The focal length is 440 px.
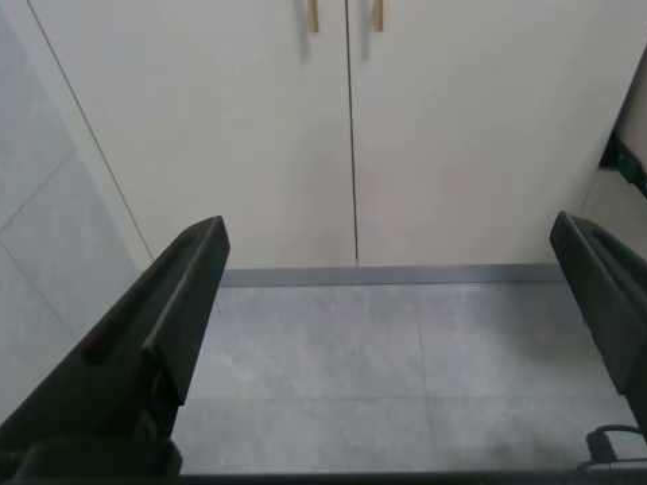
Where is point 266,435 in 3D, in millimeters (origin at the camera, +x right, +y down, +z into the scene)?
(-104, 355, 816)

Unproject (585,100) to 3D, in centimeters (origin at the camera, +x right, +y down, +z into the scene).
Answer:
(40.3, -21.9, 65.1)

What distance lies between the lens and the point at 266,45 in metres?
0.626

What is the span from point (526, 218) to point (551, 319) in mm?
263

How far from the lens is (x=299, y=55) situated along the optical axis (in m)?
0.633

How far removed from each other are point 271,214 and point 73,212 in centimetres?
31.9

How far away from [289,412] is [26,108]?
2.126ft

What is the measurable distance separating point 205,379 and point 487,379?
1.848ft

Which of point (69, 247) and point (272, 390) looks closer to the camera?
point (69, 247)

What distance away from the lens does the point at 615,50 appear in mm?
598

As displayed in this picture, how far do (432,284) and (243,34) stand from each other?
0.660 m

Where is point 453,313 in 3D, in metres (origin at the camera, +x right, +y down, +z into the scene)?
(0.288, 0.157, 0.960)

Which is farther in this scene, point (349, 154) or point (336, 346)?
point (336, 346)

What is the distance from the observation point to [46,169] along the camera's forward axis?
68.3 centimetres

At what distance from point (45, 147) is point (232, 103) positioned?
27.9cm

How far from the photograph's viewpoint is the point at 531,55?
61.1cm

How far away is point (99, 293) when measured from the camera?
805 millimetres

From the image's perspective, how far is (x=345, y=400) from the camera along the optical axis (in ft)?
2.789

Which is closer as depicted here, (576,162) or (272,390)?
(576,162)

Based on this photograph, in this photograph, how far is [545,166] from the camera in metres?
0.739

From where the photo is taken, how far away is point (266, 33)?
61.4cm
